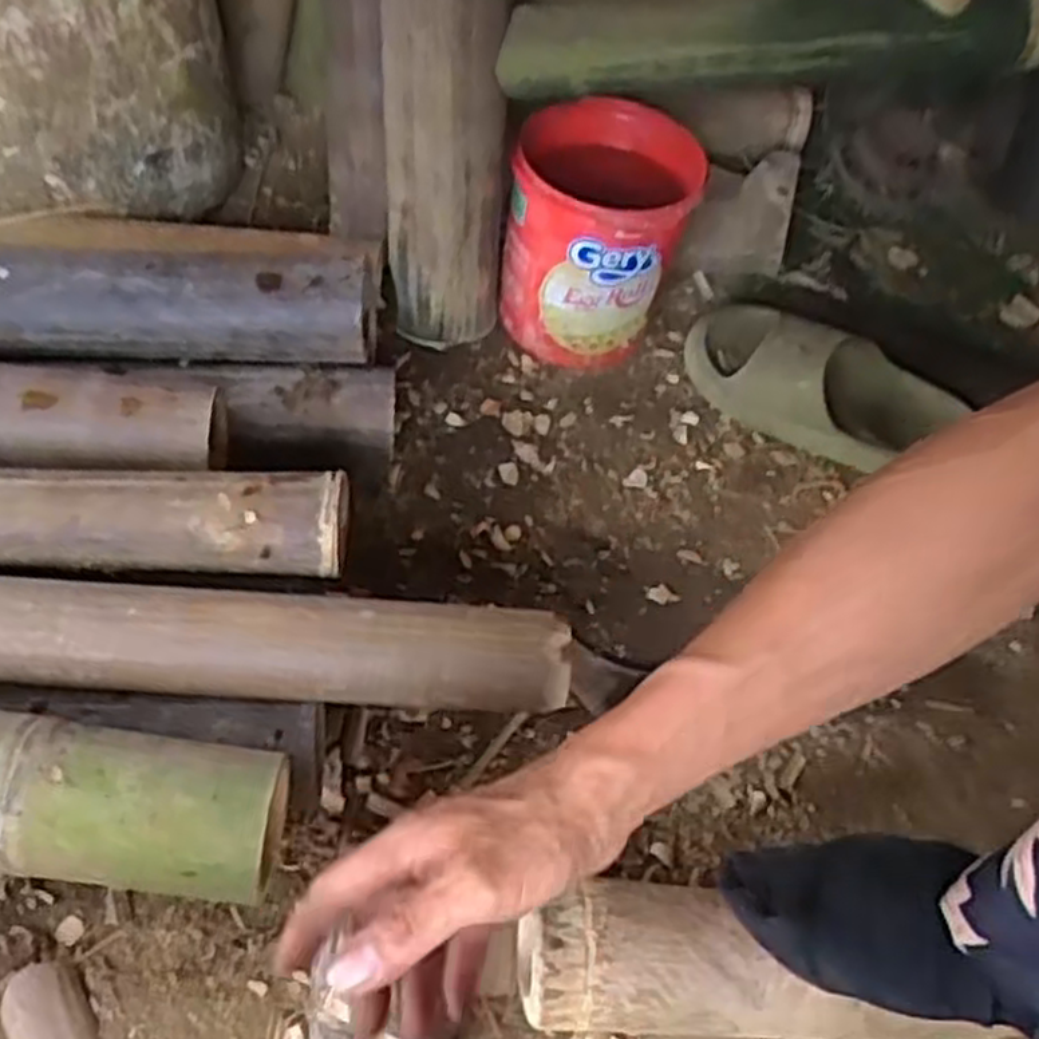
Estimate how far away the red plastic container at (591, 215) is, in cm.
81.4
